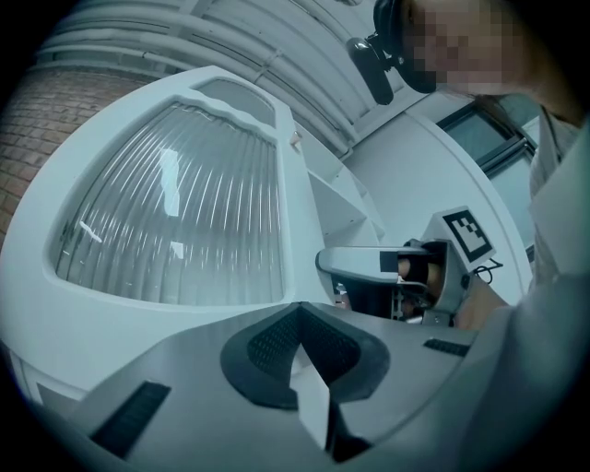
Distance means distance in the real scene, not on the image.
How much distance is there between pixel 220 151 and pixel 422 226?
3.792ft

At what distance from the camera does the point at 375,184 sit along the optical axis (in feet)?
3.608

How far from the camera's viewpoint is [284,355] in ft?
0.258

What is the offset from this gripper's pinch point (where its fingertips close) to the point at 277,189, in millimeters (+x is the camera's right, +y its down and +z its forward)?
(-34, -112, 63)

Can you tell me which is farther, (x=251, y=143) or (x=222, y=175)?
(x=251, y=143)

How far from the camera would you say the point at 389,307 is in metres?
0.124

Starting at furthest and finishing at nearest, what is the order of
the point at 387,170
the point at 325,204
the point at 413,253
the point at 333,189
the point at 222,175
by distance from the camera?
the point at 387,170
the point at 325,204
the point at 333,189
the point at 222,175
the point at 413,253

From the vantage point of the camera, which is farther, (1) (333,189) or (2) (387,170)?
(2) (387,170)

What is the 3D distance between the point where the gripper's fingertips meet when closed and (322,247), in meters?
0.066

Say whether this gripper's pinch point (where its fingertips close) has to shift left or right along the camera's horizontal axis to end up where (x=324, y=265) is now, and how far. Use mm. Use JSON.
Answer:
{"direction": "right", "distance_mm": 20}

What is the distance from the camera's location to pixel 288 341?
3.30 inches

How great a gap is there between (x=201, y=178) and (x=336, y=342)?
0.187 meters

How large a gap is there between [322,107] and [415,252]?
119.9 cm

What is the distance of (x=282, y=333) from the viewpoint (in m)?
0.079

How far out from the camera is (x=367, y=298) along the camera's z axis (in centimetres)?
13.4

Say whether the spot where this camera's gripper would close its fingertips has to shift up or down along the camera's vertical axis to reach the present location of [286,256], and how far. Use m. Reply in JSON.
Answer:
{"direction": "up", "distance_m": 0.031}

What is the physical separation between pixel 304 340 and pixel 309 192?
0.175m

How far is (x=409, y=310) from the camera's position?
0.113 meters

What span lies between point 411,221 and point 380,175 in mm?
505

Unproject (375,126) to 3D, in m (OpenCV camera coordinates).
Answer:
(0.798, -1.102, 1.088)

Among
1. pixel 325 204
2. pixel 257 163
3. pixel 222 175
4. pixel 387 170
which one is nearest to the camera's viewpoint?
pixel 222 175

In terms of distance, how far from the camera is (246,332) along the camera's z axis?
0.195ft

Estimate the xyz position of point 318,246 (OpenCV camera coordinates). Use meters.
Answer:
(0.025, 0.013, 0.156)

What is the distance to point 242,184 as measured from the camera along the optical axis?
151 millimetres

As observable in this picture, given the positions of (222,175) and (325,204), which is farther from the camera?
(325,204)

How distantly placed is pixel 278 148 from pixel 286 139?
0.148ft

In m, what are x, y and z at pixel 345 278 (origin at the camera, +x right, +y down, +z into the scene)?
(0.049, 0.045, 0.135)
